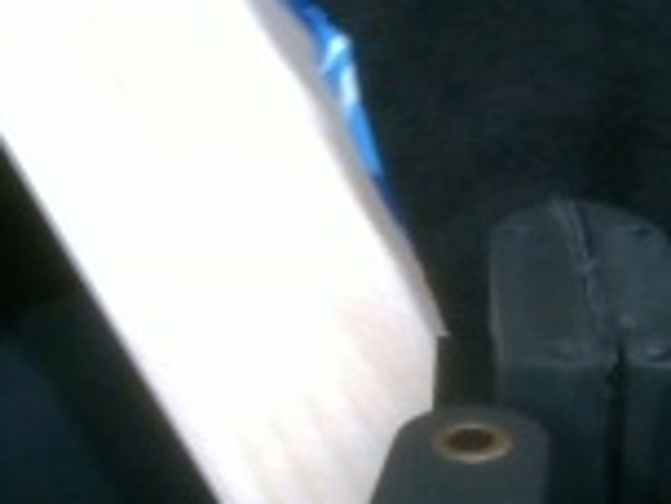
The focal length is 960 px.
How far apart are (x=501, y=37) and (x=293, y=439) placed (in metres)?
0.06

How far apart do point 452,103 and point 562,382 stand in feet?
0.20

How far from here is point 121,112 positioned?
0.463ft

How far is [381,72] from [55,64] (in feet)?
0.16

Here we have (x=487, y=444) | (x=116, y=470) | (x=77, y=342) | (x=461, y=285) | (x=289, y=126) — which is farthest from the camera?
(x=77, y=342)

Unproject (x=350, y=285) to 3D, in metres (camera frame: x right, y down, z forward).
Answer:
(0.002, 0.004, 0.127)

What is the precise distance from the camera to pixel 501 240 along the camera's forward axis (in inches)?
3.68

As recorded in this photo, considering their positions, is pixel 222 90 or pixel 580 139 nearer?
pixel 580 139

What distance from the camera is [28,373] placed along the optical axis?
0.25 meters

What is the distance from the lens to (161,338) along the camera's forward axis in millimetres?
128

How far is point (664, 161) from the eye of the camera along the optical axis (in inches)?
4.59

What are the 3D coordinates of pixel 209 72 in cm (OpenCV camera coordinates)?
(-1.8, -2.6, 14.1)

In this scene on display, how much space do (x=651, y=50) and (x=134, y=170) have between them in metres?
0.07

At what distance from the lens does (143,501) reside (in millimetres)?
229

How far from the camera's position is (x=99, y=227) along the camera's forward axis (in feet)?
0.45

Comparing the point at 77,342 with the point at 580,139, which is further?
the point at 77,342

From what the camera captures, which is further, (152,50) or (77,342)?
(77,342)

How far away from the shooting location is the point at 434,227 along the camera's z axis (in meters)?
0.12

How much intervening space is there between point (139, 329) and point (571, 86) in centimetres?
6.5

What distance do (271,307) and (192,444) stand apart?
1.9 centimetres

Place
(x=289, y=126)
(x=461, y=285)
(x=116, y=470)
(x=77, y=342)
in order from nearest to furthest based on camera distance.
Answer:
(x=461, y=285)
(x=289, y=126)
(x=116, y=470)
(x=77, y=342)

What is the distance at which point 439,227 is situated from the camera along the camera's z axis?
122 mm

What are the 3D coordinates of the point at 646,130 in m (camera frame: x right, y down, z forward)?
(0.040, -0.016, 0.120)
